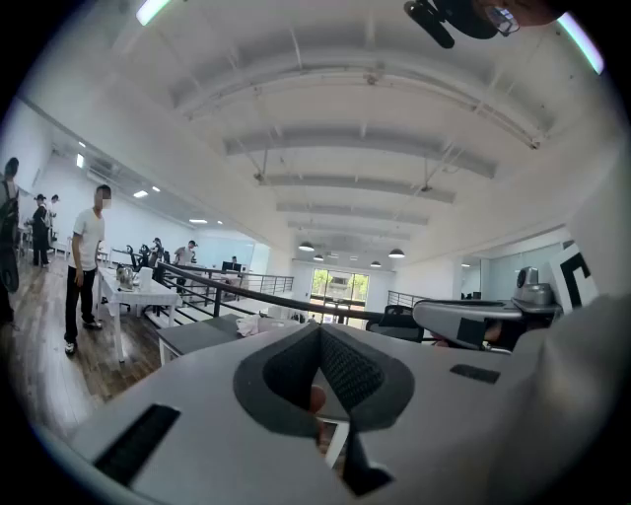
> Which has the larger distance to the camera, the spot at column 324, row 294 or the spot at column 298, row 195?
The spot at column 324, row 294
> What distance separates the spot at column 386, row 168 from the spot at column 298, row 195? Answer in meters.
Approx. 2.88 meters
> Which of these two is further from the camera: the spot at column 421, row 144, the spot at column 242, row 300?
The spot at column 242, row 300
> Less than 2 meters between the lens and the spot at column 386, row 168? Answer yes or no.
No
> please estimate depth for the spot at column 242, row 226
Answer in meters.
Approx. 3.84 meters
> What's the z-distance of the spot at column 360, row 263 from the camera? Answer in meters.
Approx. 7.58 meters
